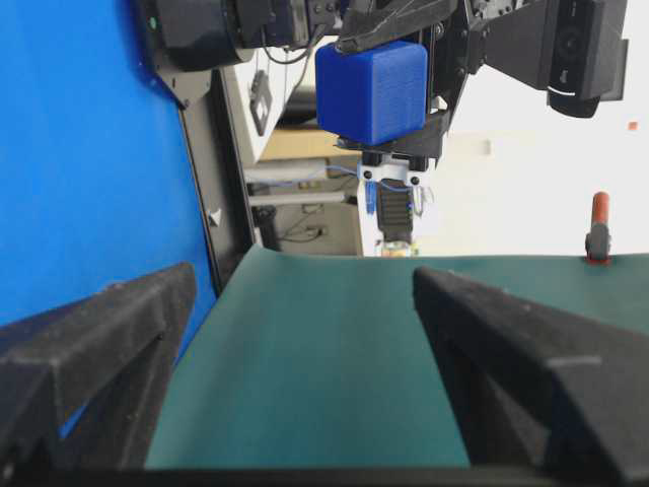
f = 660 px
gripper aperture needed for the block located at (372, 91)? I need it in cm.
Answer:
5.3 cm
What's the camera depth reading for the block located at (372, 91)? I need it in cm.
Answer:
29.6 cm
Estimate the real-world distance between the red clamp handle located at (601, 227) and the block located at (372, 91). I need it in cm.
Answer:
75.3 cm
